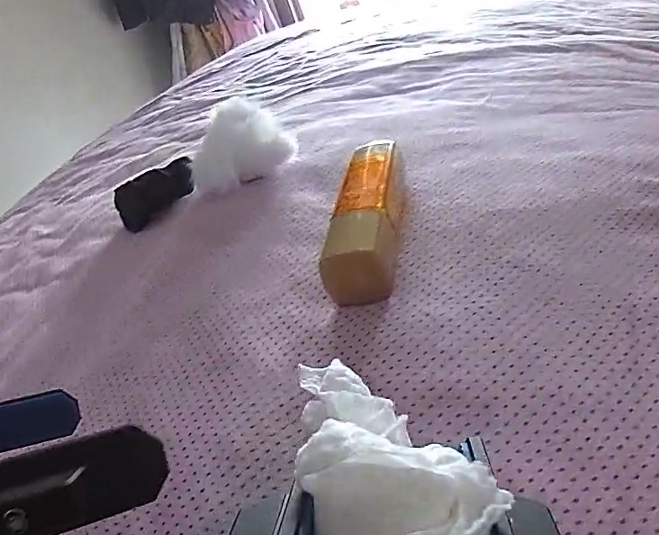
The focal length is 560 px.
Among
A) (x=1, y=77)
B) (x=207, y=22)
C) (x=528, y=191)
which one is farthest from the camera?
(x=207, y=22)

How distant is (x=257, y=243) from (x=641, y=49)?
45.3cm

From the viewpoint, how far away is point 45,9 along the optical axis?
5.489ft

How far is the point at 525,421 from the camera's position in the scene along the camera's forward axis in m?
0.17

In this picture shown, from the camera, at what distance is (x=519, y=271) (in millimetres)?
231

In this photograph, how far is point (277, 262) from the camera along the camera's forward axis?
302 millimetres

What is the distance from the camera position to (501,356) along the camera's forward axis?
0.637ft

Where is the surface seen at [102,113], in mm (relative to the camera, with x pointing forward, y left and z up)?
(1979, 893, 608)

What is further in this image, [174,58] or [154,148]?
[174,58]

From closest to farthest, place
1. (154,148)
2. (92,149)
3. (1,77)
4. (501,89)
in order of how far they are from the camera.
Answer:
(501,89), (154,148), (92,149), (1,77)

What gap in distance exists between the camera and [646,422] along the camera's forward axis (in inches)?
5.83

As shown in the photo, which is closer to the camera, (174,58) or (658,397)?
(658,397)

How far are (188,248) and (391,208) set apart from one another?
5.69 inches

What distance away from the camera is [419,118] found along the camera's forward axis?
1.419 ft

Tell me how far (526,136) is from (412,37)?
491 millimetres

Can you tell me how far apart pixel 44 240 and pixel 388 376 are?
0.43 m

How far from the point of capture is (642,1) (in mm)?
724

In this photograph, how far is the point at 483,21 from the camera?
2.496ft

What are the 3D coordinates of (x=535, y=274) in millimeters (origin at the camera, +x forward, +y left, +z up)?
(226, -88, -2)

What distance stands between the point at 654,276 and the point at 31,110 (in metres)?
1.94

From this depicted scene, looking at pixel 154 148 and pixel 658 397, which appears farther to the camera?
pixel 154 148

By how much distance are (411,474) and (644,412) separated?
0.11m

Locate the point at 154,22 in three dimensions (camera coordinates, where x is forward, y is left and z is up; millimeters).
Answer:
(2225, 799, 1099)
